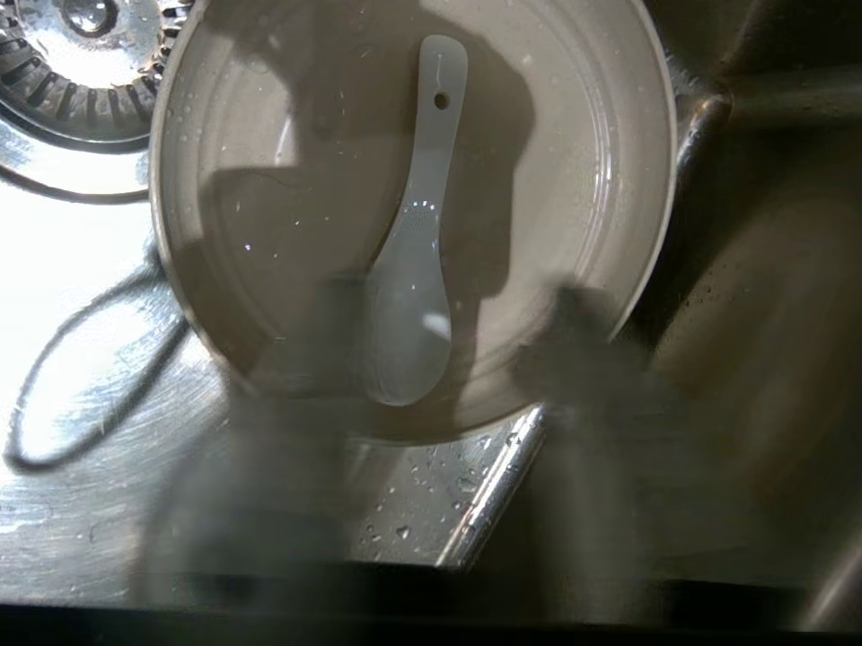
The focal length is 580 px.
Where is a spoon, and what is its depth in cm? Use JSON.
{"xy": [416, 242], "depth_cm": 22.7}
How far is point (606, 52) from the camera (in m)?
0.23
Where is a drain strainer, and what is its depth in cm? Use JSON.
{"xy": [44, 82], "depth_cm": 19.3}
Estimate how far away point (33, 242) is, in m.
0.20
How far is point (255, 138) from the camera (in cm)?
20.5
